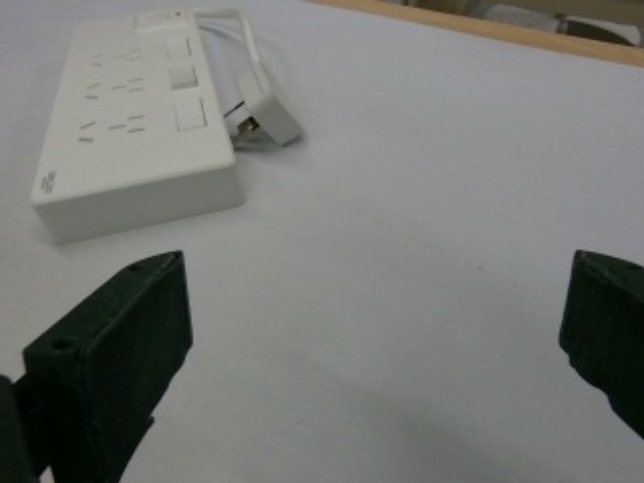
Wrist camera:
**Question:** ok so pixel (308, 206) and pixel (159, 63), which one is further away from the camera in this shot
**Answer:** Pixel (159, 63)

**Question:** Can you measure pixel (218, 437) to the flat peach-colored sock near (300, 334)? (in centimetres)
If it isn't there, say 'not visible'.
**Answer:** not visible

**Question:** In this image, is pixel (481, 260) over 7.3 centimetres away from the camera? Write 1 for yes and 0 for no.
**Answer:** 1

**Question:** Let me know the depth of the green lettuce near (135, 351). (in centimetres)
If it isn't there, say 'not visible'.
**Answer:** not visible

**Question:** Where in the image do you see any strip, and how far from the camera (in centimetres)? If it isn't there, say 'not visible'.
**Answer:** (131, 129), 21.6 centimetres

